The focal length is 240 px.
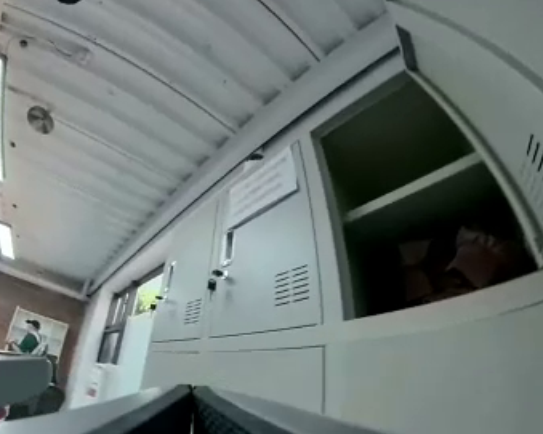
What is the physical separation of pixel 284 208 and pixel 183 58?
1323 millimetres

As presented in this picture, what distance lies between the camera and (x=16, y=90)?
0.99 meters

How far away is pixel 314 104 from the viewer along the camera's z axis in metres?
1.43

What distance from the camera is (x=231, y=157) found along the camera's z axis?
5.482ft

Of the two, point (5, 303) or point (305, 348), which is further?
point (5, 303)

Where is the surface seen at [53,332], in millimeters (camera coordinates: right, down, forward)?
(-3828, 1972, 2816)

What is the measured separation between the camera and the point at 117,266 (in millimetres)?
2848

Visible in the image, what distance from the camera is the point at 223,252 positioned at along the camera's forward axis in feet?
1.87

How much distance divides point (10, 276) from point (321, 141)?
17.472 feet

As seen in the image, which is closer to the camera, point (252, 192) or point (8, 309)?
point (252, 192)

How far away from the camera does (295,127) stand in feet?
4.89

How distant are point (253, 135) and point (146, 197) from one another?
128.1cm

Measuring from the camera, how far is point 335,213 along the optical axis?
1.423 ft

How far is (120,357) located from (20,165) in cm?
259.6

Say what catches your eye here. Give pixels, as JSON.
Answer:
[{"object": "locker door", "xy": [513, 48]}]

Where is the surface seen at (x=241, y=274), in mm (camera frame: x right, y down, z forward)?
(-60, 118, 490)

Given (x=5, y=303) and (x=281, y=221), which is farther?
(x=5, y=303)

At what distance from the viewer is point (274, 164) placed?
60.3 centimetres
